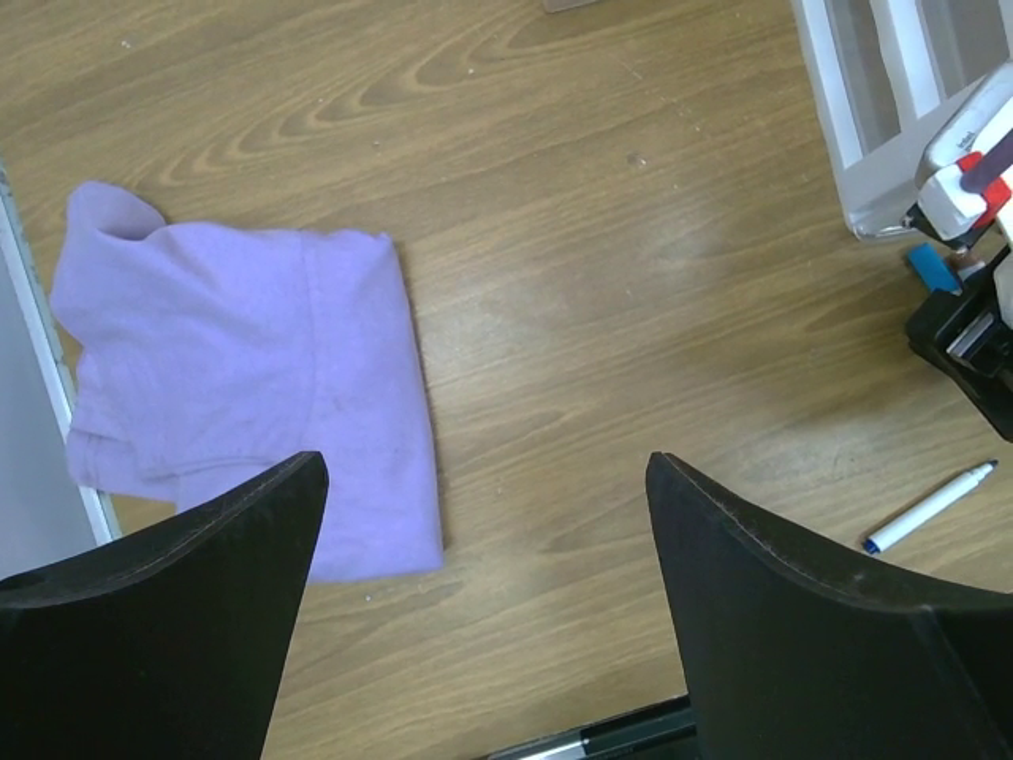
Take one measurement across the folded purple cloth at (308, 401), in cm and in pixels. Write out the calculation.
Real size: about 21.1 cm
Edge pixels: (79, 359), (432, 424)
Apparent size = sqrt((432 - 79)^2 + (424 - 359)^2) = 359 px
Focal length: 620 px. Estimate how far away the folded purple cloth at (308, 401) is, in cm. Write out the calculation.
Depth = focal length * real size / apparent size = 620 * 21.1 / 359 = 36.4 cm
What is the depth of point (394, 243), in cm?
36.2
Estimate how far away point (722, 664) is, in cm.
9.9
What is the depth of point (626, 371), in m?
0.357
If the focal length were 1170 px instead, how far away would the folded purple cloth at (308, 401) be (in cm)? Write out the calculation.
Depth = focal length * real size / apparent size = 1170 * 21.1 / 359 = 68.8 cm
